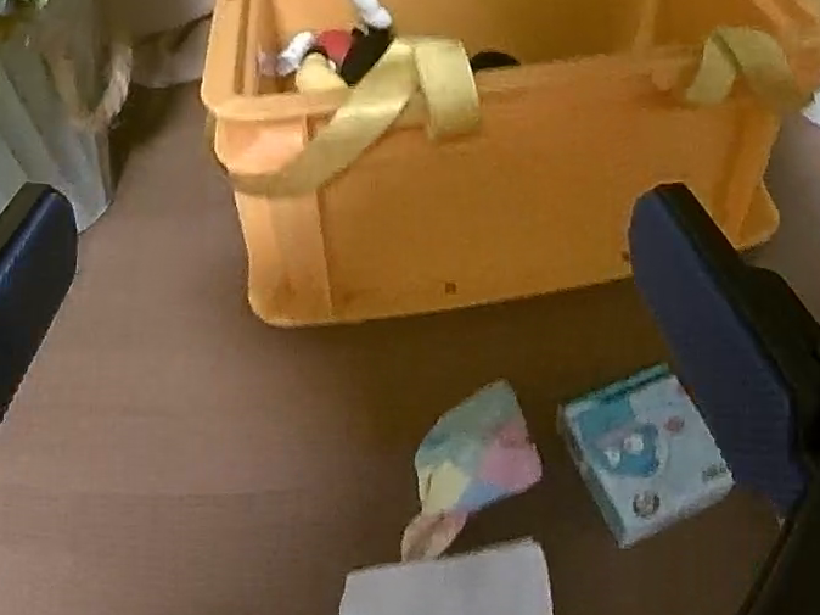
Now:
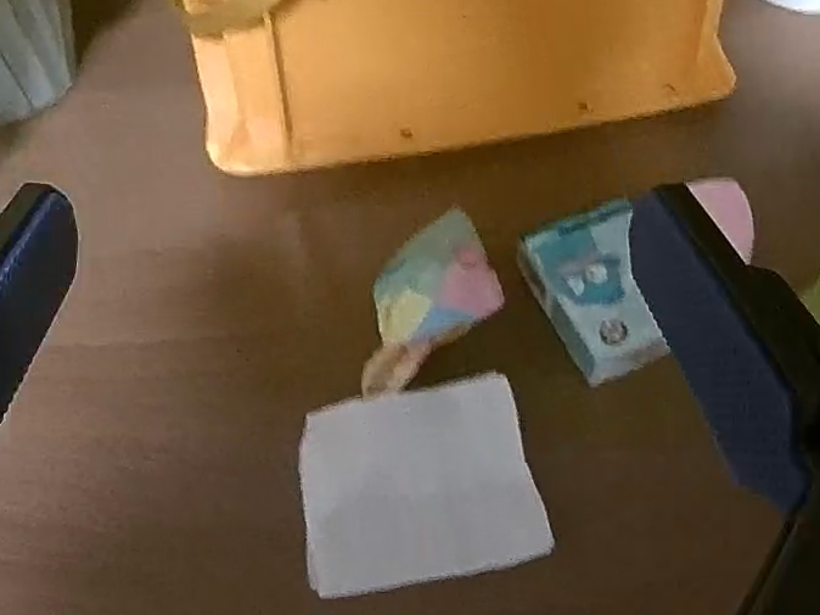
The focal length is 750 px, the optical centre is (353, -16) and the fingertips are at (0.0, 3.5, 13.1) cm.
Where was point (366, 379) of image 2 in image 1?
[405, 543]
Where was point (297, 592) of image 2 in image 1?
out of view
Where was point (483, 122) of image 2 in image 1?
[528, 277]
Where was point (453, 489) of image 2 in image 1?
out of view
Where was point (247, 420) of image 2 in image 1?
[288, 574]
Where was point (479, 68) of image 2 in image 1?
[526, 227]
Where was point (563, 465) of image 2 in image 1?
out of view
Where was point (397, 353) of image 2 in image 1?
[436, 521]
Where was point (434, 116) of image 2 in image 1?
[479, 271]
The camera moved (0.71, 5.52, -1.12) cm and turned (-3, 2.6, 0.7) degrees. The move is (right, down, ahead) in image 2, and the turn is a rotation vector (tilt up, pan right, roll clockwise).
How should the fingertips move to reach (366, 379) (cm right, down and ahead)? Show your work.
In image 1: (405, 543)
Lens distortion: too large to triangulate
Depth by eye ≈ 25.3 cm
Right of the camera ≈ 0.5 cm
Down from the camera ≈ 14.8 cm
Offset = (right, down, depth) − fingertips = (0.5, 14.8, 25.3) − (0.0, 3.5, 13.1) = (0.5, 11.3, 12.2) cm
Between the fingers? no
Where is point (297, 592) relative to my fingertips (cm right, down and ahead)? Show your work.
In image 1: out of view, so can't triangulate
Depth by eye ≈ 18.8 cm
Right of the camera ≈ -1.8 cm
Down from the camera ≈ 20.2 cm
Offset = (right, down, depth) − fingertips = (-1.8, 20.2, 18.8) − (0.0, 3.5, 13.1) = (-1.8, 16.7, 5.7) cm
Between the fingers? no
